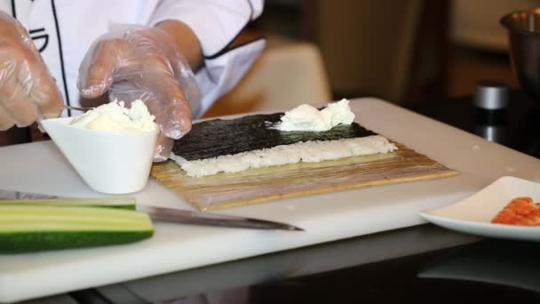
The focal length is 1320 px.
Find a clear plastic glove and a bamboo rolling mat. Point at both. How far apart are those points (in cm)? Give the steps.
Clear plastic glove: pixel (144, 78), depth: about 118.8 cm
Bamboo rolling mat: pixel (297, 179), depth: about 108.2 cm
Difference across the image: about 16.2 cm
Depth difference = 118.8 - 108.2 = 10.6 cm
Straight-line distance = sqrt(difference across the image^2 + depth difference^2) = sqrt(16.2^2 + 10.6^2) = 19.4 cm
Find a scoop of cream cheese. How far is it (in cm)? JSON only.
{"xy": [117, 117], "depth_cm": 105.1}
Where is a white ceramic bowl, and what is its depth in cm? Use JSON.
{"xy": [105, 155], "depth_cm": 104.4}
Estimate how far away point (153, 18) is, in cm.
138.7
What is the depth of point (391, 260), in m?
0.99
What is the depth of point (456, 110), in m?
1.42
